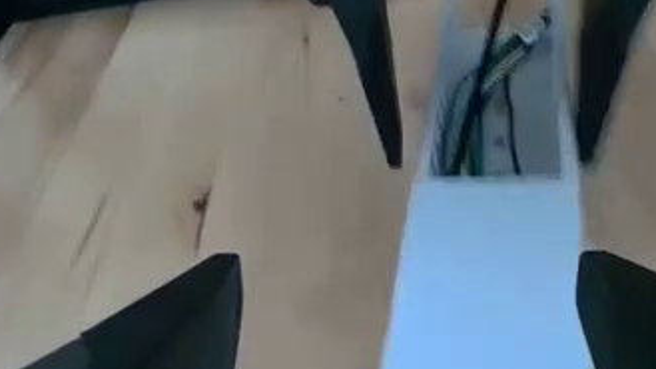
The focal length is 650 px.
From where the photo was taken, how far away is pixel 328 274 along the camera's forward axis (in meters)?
0.249

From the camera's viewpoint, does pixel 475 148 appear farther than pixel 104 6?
No

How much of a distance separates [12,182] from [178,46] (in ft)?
0.419

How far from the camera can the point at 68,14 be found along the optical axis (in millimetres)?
472

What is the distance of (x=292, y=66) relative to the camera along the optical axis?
1.184ft

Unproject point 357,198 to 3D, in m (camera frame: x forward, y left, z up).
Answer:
(0.275, -0.013, -0.006)

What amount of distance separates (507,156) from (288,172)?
0.320 feet

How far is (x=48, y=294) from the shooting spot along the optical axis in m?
0.272

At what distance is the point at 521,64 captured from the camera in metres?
0.298

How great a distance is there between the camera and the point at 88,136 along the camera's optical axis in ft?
1.156

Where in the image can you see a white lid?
(485, 322)

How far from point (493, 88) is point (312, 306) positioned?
12.8 cm

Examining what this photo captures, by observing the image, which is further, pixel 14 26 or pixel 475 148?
pixel 14 26

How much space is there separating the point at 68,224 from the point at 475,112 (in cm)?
19.1

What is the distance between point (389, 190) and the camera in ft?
0.900

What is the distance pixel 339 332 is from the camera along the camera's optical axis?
0.229m

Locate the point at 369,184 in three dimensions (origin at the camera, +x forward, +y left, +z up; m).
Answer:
(0.280, -0.018, 0.000)

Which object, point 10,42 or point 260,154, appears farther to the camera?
point 10,42
